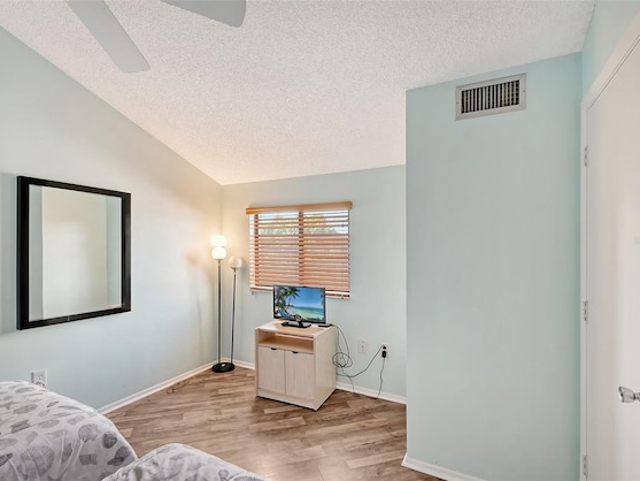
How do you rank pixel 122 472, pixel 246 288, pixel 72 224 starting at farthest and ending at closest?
1. pixel 246 288
2. pixel 72 224
3. pixel 122 472

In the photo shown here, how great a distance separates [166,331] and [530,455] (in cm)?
315

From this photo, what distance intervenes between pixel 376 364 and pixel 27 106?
11.6 ft

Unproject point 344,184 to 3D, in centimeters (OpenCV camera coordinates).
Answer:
(24, -56, 333)

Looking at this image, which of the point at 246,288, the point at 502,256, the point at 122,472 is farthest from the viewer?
the point at 246,288

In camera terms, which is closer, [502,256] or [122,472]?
[122,472]

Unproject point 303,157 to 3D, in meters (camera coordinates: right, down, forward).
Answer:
(-0.16, -0.80, 3.16)

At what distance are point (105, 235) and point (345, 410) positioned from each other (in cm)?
262

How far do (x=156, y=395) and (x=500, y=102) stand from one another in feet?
12.1

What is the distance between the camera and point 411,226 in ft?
7.11

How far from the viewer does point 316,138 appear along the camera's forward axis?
9.35ft

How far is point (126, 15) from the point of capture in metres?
1.89

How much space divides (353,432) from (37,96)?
138 inches

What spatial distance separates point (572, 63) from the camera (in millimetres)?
1806

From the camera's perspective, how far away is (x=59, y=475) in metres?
1.29

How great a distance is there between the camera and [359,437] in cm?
246

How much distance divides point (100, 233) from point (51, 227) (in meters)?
0.38

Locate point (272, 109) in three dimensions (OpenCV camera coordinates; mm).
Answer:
(-374, -1024, 2557)

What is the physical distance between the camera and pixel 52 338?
8.06 feet

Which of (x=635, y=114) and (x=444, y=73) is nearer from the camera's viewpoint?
(x=635, y=114)

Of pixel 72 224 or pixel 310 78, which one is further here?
pixel 72 224

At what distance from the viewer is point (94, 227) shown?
2.75 m

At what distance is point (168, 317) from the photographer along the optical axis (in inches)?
133
